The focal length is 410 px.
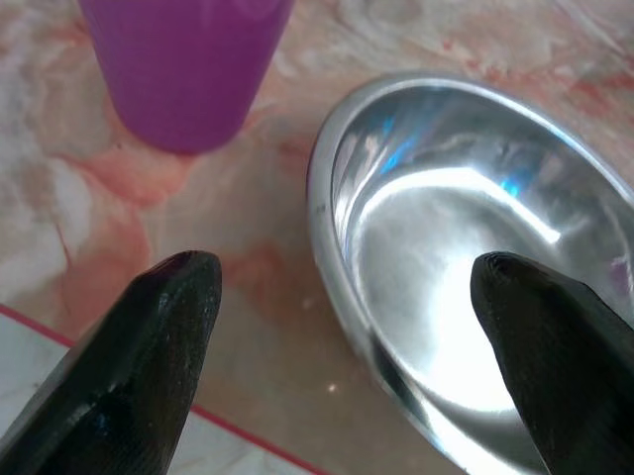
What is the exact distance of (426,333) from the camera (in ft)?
0.552

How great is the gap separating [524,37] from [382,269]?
1.061 ft

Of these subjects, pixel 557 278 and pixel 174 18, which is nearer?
pixel 557 278

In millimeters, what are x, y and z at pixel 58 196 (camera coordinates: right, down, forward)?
(-97, -16, 147)

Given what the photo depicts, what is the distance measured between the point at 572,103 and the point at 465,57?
0.104 m

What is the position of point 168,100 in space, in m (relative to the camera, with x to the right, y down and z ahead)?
(-0.054, -0.049, 0.142)

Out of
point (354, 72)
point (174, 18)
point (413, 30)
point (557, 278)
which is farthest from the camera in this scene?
point (413, 30)

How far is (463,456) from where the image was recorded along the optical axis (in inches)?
4.10

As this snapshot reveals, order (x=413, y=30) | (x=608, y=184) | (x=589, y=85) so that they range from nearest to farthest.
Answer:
(x=608, y=184)
(x=413, y=30)
(x=589, y=85)

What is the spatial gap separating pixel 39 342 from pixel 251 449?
74mm

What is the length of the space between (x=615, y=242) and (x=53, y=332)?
0.772ft

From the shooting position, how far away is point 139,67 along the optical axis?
0.424 feet

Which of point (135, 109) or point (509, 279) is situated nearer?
point (509, 279)

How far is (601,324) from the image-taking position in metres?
0.065

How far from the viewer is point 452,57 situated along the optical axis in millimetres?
301

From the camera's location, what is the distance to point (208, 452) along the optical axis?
12.5cm

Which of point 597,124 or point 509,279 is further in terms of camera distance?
point 597,124

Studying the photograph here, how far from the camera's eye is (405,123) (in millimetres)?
180

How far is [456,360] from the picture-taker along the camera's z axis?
167mm

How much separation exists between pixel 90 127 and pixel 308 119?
0.332 feet

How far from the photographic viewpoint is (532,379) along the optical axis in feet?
0.254

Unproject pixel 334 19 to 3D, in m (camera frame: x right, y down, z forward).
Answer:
(0.009, -0.150, 0.273)

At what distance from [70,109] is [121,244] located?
0.225 feet
